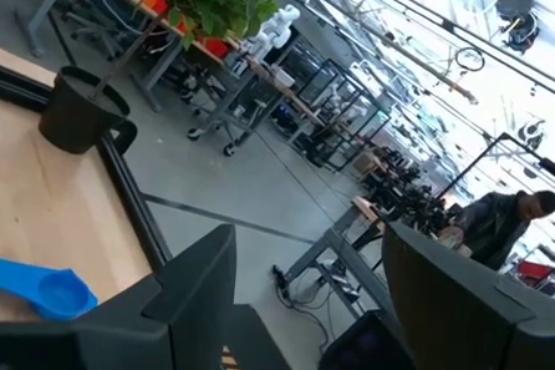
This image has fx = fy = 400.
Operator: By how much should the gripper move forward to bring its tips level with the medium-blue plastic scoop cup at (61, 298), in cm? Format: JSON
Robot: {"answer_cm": 22.5}
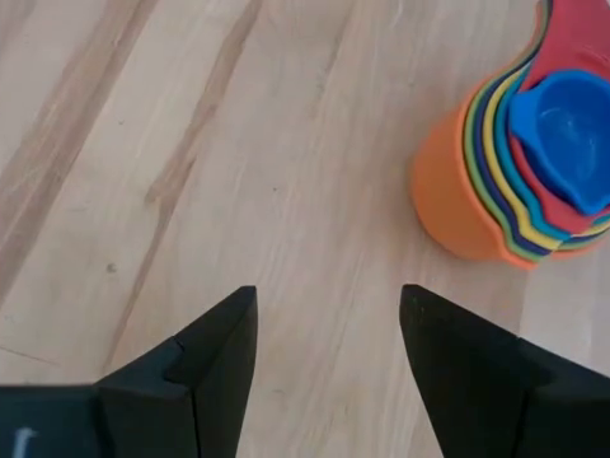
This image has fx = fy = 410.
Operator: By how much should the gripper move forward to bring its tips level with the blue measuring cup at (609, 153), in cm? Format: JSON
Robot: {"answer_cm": 5.8}
